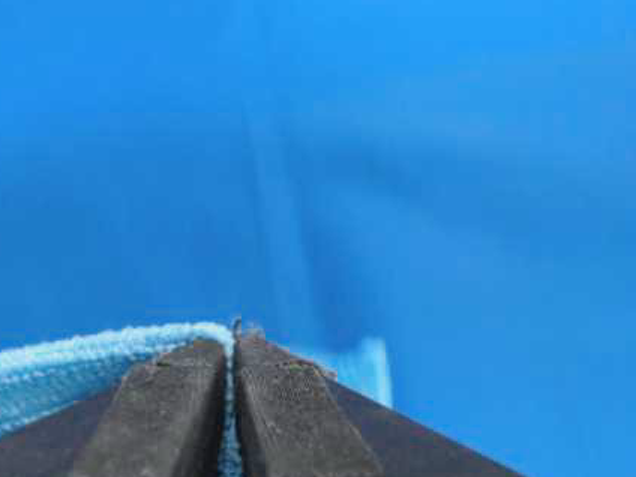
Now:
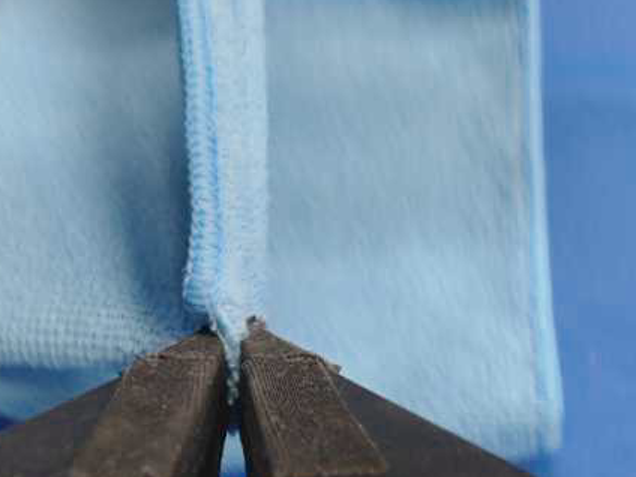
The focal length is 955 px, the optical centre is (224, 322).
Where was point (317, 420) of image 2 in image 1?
on the gripper
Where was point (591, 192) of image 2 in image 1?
out of view
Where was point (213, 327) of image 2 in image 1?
moved
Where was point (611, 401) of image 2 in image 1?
out of view
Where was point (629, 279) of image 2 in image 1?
out of view
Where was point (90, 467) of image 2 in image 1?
on the gripper
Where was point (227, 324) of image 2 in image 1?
moved
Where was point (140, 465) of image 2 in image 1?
on the gripper
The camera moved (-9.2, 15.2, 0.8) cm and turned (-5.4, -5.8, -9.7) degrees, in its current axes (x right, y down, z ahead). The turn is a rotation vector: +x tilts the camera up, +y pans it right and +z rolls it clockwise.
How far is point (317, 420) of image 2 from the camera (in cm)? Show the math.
In image 1: it moves with the camera, so can't triangulate
Depth ≈ 11.2 cm
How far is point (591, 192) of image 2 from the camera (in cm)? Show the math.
In image 1: out of view, so can't triangulate
Depth ≈ 21.6 cm
